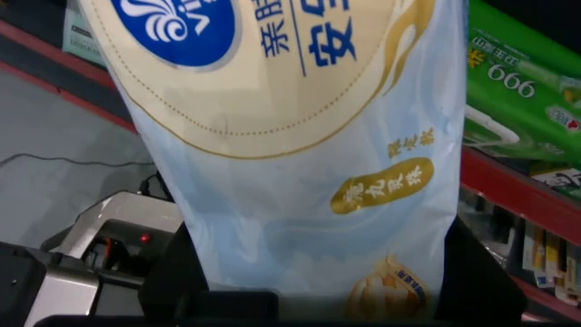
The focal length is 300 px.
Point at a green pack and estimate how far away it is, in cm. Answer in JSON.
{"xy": [523, 108], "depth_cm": 20.3}
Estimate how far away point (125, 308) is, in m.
0.29
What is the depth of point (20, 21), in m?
0.69
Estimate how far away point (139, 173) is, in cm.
115.0
